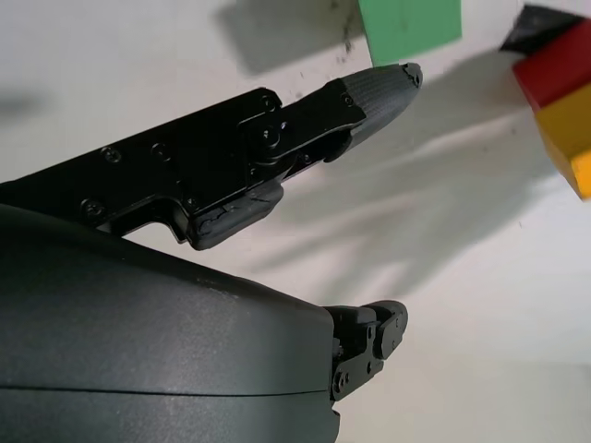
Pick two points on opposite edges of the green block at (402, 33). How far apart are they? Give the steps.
Physical size ≈ 5.3 cm
Edge pixels: (366, 33), (461, 33)
Apparent size = 461 − 366 = 95 px
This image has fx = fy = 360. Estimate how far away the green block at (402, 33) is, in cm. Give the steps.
Depth = focal length × physical size ÷ apparent size = 360 × 5.3 ÷ 95 = 20.1 cm
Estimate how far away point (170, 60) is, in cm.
24.4
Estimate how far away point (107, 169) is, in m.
0.07
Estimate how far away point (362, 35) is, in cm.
23.7
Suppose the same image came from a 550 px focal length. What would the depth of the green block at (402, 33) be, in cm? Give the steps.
Depth = focal length × physical size ÷ apparent size = 550 × 5.3 ÷ 95 = 30.7 cm
